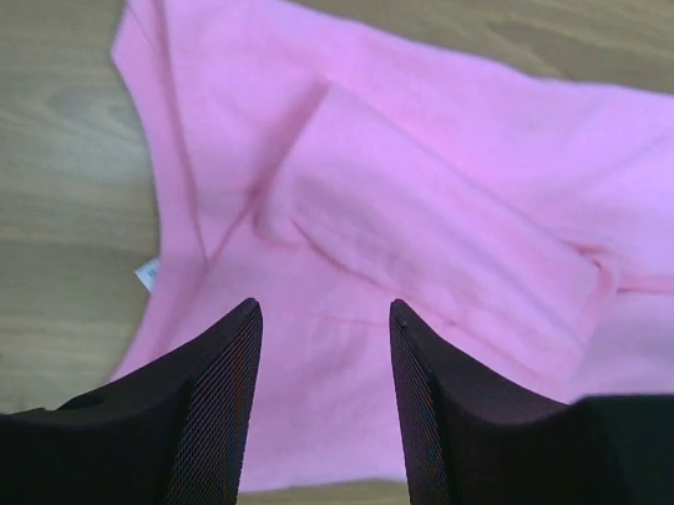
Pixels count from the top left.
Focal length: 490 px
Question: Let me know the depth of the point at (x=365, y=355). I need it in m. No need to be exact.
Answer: Approx. 0.23 m.

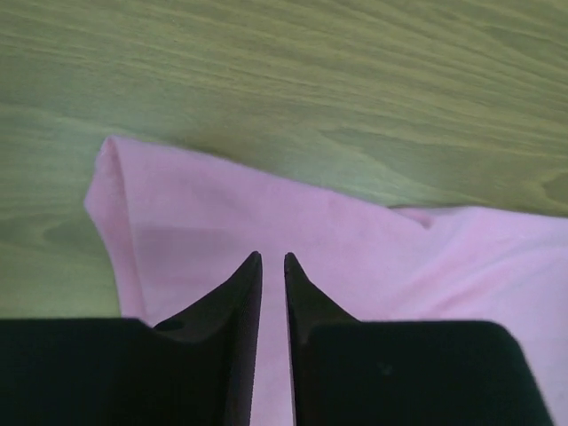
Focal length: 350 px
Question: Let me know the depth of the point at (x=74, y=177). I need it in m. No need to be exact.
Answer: Approx. 0.17 m.

